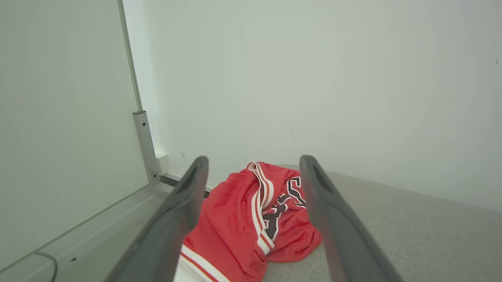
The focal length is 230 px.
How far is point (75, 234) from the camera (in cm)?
70.3
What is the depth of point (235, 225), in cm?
29.2
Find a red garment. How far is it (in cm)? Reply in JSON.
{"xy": [254, 230], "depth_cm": 27.8}
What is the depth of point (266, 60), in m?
0.631
